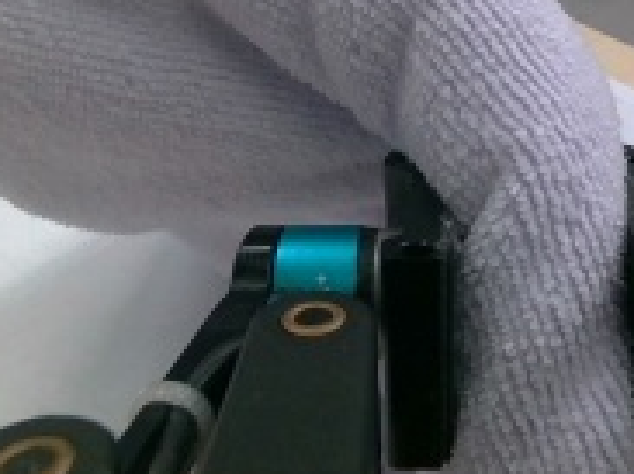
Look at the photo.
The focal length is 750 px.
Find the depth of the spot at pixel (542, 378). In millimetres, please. It's 79 mm away.
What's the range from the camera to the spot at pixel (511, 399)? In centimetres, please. Close to 8.0 cm.
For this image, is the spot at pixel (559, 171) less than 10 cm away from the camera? Yep
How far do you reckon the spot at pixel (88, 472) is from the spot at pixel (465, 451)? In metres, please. Looks like 0.040 m.
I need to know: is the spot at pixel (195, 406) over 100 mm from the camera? Nope
